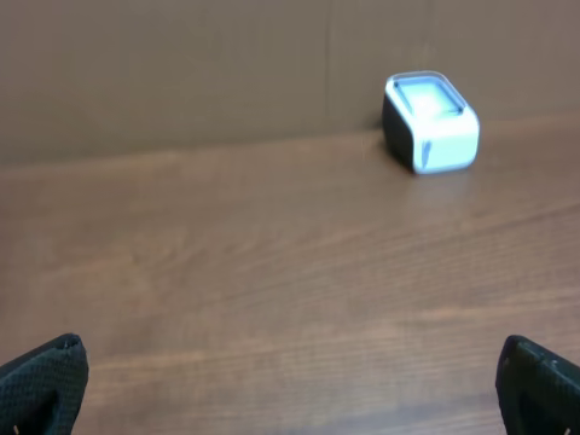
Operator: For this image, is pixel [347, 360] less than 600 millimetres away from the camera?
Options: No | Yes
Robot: Yes
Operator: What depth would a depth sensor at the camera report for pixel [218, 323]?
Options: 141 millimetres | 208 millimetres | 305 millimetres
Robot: 305 millimetres
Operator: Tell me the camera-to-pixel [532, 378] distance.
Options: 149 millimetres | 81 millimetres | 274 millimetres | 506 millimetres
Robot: 81 millimetres
